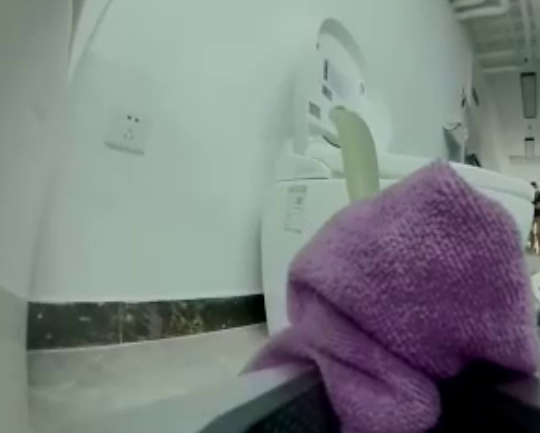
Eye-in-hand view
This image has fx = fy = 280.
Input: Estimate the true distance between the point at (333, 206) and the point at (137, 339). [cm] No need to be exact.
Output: 52
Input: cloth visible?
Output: yep
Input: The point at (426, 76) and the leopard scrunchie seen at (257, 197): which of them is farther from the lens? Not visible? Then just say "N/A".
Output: N/A
